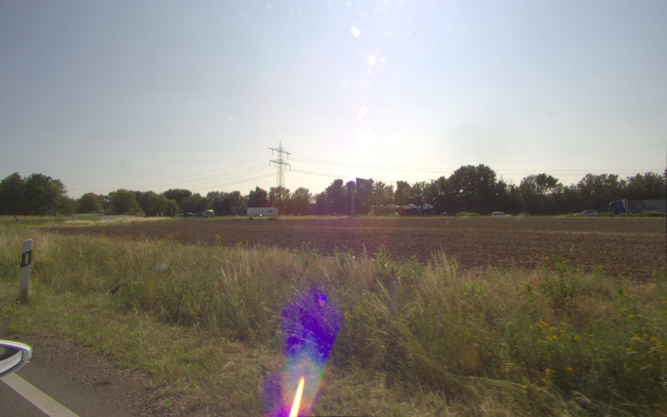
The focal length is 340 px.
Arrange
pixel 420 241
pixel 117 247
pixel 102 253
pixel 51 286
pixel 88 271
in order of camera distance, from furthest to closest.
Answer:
pixel 420 241
pixel 117 247
pixel 102 253
pixel 88 271
pixel 51 286

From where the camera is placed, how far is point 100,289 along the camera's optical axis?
8056 millimetres

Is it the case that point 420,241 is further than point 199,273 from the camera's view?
Yes

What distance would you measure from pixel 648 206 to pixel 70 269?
100919 millimetres

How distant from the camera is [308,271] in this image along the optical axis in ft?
20.0

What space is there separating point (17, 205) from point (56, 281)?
309 ft

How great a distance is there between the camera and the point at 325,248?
1259 cm

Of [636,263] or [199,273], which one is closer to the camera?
[199,273]

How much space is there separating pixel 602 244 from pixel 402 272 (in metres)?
10.5

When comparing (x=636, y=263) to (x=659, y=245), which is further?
(x=659, y=245)

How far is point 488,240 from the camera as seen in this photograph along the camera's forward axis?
13848 mm

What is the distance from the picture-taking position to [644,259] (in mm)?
8904

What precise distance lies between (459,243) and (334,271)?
343 inches

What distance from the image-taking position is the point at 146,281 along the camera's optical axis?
6415 millimetres

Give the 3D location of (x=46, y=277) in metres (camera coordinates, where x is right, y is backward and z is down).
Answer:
(-7.85, -9.30, 1.65)

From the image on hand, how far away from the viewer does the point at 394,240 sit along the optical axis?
1490cm

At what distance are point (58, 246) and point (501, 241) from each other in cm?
1631

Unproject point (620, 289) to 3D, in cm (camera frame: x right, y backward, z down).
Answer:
(438, -522, 110)

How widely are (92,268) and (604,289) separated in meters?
11.5

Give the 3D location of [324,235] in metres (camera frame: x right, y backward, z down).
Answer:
(-0.49, -18.31, 1.06)

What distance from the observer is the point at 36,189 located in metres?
79.2

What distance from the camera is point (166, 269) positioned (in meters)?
8.15

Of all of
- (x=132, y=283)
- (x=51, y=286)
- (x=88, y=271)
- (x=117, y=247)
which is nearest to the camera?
(x=132, y=283)
